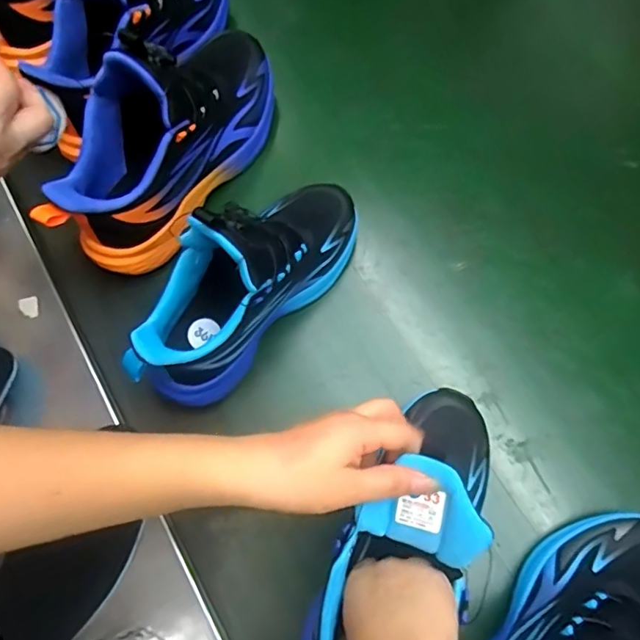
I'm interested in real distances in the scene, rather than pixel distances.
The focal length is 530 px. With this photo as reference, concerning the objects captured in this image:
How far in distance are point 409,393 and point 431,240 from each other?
14.7cm

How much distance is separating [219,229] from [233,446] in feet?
0.448

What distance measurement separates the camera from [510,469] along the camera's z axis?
43.0 cm

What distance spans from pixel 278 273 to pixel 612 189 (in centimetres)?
34.6

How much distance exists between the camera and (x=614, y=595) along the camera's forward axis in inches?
13.69

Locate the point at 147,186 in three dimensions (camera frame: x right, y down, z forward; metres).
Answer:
(-0.138, -0.106, 0.424)

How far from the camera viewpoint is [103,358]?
18.68 inches

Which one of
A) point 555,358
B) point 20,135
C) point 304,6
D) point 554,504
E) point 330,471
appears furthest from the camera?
point 304,6

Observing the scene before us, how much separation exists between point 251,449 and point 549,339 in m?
0.298

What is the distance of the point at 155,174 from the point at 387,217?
21.4 cm

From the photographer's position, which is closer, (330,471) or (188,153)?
(330,471)

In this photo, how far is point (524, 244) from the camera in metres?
0.496

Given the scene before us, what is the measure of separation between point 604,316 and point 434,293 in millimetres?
150

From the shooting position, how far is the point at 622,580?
0.354m

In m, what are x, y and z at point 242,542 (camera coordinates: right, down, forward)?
(-0.062, 0.178, 0.423)

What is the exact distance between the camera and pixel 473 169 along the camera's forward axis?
519 millimetres

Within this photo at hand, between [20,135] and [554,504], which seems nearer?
[20,135]

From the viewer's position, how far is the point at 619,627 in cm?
32.3

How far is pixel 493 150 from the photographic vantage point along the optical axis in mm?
531

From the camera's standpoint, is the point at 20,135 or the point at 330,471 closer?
the point at 330,471

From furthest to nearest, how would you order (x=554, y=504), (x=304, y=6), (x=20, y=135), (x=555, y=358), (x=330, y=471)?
(x=304, y=6), (x=555, y=358), (x=554, y=504), (x=20, y=135), (x=330, y=471)

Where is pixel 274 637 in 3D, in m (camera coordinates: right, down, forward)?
(-0.034, 0.239, 0.398)

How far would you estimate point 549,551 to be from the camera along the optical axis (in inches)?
15.38
